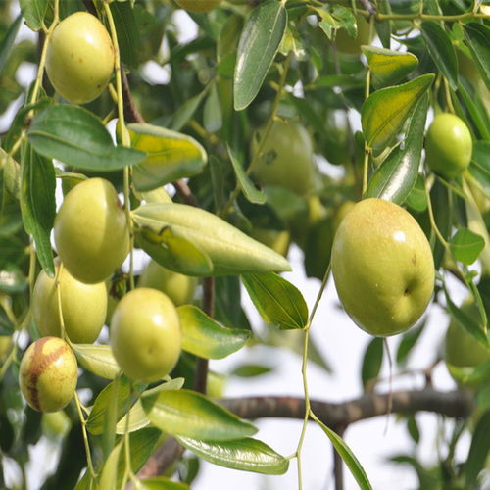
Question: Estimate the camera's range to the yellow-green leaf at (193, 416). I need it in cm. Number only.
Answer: 44.5

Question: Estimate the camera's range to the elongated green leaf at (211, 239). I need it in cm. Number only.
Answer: 44.8

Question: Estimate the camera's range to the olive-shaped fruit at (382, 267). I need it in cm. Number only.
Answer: 49.9

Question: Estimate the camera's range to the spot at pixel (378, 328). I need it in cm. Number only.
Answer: 51.1

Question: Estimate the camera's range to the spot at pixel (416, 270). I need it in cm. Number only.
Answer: 50.5

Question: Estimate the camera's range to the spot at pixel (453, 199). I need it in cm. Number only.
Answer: 65.7

